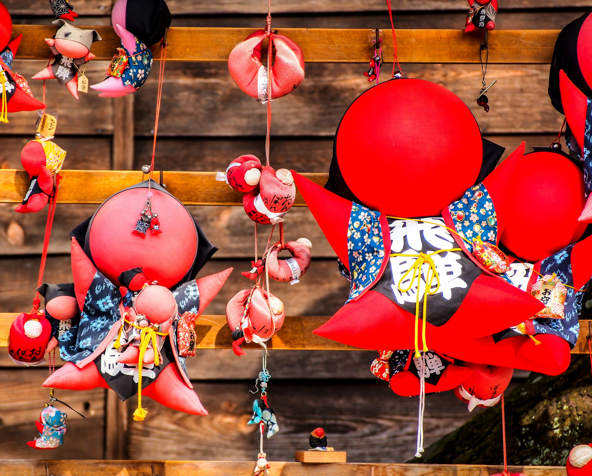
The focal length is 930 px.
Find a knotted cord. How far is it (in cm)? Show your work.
Pixel: (46, 243)
Endpoints: (34, 313), (58, 175)
Span in pixels = √((58 − 34)² + (313 − 175)²) = 140 px
True span ≈ 18.0 cm
Distance = focal length × true span / span in pixels = 930 × 18.0 / 140 = 119.6 cm
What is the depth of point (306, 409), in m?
1.57
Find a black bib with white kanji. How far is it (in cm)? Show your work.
Pixel: (444, 262)
Endpoints: (399, 220), (452, 314)
Span in pixels = √((452 − 399)² + (314 − 220)²) = 108 px
True span ≈ 12.4 cm
Distance = focal length × true span / span in pixels = 930 × 12.4 / 108 = 106.8 cm
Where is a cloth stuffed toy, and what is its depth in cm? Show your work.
Pixel: (397, 197)
Endpoints: (390, 81), (425, 349)
Span in pixels = √((425 − 390)² + (349 − 81)²) = 270 px
True span ≈ 31.3 cm
Distance = focal length × true span / span in pixels = 930 × 31.3 / 270 = 107.8 cm
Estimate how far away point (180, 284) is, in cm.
115.4
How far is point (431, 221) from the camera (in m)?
1.09
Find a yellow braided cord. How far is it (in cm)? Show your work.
Pixel: (426, 293)
Endpoints: (418, 220), (418, 357)
Span in pixels = 357 − 220 = 137 px
True span ≈ 15.4 cm
Distance = focal length × true span / span in pixels = 930 × 15.4 / 137 = 104.5 cm
